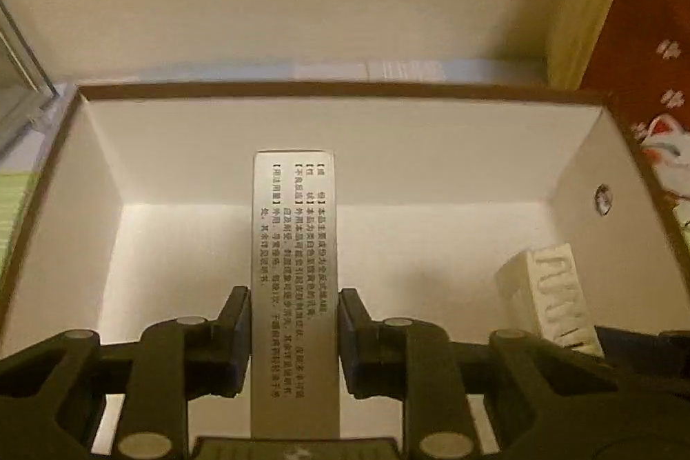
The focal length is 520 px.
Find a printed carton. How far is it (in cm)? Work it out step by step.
Position in the image: (295, 247)
Edge pixels: (251, 294), (337, 294)
Span in the image = 337 − 251 = 86 px
Physical span ≈ 2.3 cm
Distance = focal length × physical span ÷ span in the image = 520 × 2.3 ÷ 86 = 13.9 cm
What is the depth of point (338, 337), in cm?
13.1
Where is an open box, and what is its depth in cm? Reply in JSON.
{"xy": [578, 178], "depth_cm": 32.7}
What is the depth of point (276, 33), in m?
0.462
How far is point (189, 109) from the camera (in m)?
0.296
